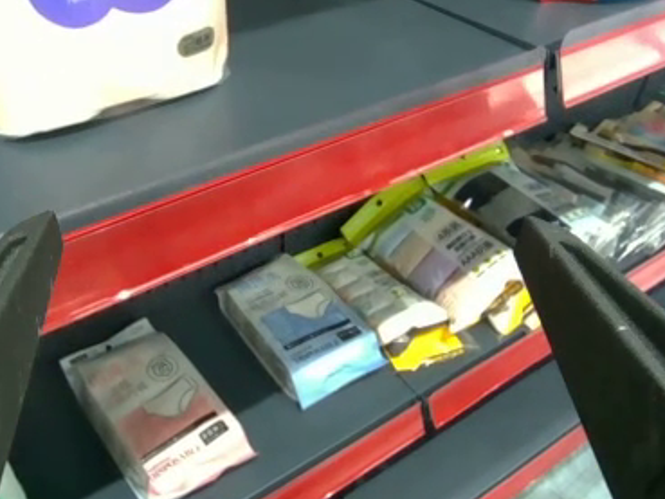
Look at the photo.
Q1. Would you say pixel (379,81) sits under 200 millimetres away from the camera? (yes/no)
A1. No

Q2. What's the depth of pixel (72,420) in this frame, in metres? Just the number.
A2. 0.636

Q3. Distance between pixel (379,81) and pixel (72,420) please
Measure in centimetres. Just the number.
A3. 50.7

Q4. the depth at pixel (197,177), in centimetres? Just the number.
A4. 29.7

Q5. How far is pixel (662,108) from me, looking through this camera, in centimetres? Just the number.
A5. 121.1

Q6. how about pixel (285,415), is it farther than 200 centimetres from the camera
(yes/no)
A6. No

